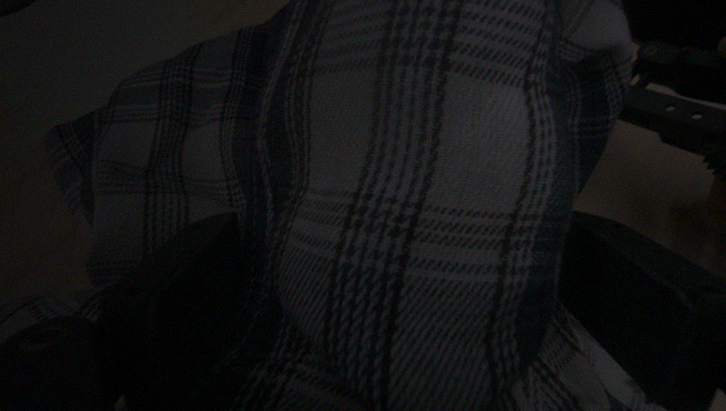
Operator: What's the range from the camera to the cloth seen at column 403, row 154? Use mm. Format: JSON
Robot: {"answer_mm": 69}
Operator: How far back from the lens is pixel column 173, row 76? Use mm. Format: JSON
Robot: {"answer_mm": 156}
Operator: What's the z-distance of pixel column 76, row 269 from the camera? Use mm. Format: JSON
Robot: {"answer_mm": 160}
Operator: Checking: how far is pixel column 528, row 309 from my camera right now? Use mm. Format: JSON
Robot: {"answer_mm": 66}
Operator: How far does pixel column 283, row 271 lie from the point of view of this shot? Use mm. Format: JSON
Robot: {"answer_mm": 64}
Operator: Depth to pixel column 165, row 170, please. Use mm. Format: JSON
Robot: {"answer_mm": 139}
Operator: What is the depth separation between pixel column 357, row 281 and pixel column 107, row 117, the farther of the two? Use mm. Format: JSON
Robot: {"answer_mm": 79}
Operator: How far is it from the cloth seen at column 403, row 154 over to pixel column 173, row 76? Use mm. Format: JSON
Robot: {"answer_mm": 132}
